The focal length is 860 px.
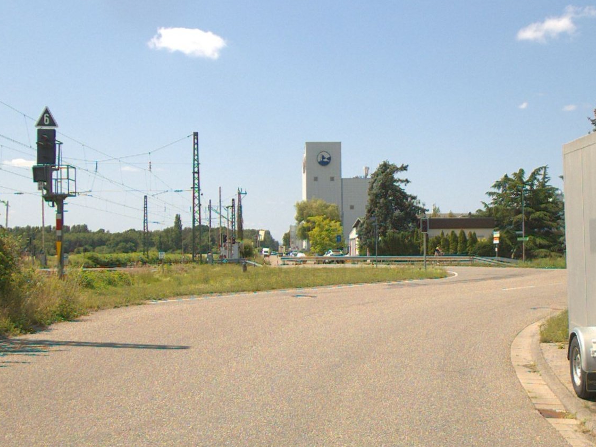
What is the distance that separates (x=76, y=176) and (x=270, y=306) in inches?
585

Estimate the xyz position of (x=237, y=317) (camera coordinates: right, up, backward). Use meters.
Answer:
(-1.24, -1.85, -17.79)

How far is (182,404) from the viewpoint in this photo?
8.47 metres

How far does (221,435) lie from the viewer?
279 inches

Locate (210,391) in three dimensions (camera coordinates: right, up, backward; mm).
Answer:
(-916, -1690, -9050)

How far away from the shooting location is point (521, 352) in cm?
1221

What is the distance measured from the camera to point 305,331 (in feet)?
49.4

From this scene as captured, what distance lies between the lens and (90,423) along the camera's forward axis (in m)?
7.49

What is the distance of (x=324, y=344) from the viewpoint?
13.3 meters

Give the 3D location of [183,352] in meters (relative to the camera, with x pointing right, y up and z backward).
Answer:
(-1.61, -1.74, -12.16)

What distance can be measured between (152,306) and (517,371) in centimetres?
1156

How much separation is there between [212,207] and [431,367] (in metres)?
64.2

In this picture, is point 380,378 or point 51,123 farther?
point 51,123

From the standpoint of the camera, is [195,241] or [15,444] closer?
[15,444]

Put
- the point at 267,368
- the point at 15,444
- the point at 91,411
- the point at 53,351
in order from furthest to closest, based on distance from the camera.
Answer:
the point at 53,351, the point at 267,368, the point at 91,411, the point at 15,444

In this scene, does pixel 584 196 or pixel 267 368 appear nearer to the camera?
pixel 584 196

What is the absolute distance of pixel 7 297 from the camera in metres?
15.6

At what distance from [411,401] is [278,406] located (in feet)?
4.49

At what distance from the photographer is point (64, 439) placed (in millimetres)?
6831

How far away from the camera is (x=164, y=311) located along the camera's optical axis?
754 inches

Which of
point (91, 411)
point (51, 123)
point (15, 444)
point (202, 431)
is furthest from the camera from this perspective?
point (51, 123)

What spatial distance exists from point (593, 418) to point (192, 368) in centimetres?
512

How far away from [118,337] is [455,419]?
25.1 ft
